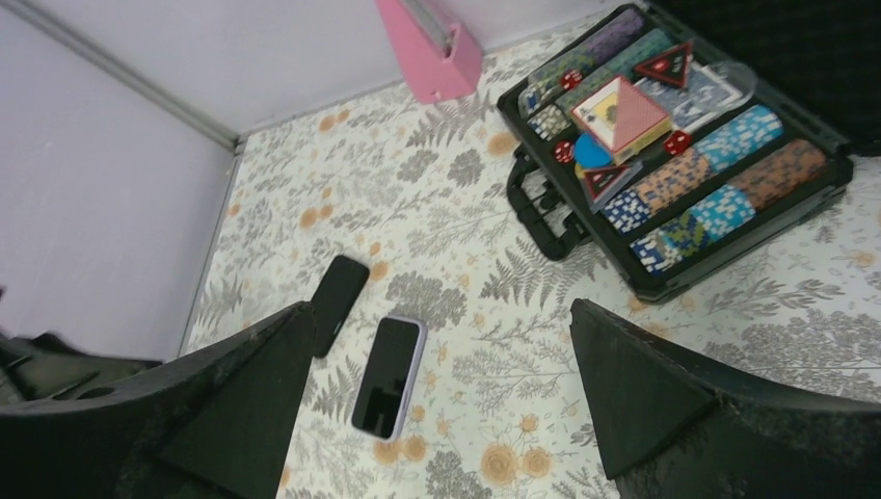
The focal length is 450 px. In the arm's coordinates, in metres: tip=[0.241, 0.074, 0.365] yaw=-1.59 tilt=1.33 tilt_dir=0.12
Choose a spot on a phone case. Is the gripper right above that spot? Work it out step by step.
Phone case: at (405, 319)
Spot straight below the gripper: (622, 405)
Error right in the picture ≈ -0.249 m
Error up in the picture ≈ 0.117 m
Picture right, in the arm's axes = (cos(yaw), sin(yaw)) = (cos(-1.59), sin(-1.59)) = (-0.019, -1.000)
Picture up, in the arm's axes = (-sin(yaw), cos(yaw)) = (1.000, -0.019)
Move = error right × picture right + error up × picture up = -0.249 × (-0.019, -1.000) + 0.117 × (1.000, -0.019) = (0.122, 0.247) m
Goal = tip + move = (0.241, 0.074) + (0.122, 0.247) = (0.363, 0.321) m
Distance to move = √(0.122² + 0.247²) = 0.275 m
Lined up (within 0.02 m)? 0.275 ≥ 0.02, so no
